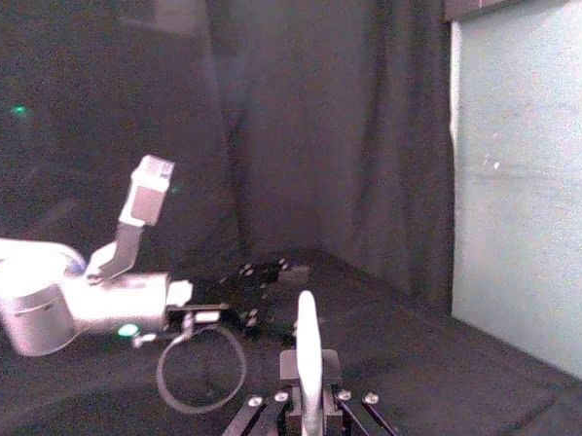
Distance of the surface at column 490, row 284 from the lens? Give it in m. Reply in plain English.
Somewhere near 0.842 metres.
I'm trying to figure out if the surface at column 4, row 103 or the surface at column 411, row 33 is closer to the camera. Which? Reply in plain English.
The surface at column 4, row 103 sits closer.
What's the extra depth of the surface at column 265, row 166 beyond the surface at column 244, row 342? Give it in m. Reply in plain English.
The surface at column 265, row 166 is farther by 0.317 metres.
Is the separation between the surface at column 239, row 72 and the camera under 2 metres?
yep
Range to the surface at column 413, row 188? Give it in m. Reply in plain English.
That's 0.884 metres.
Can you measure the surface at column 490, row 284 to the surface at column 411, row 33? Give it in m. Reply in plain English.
Close to 0.566 metres.
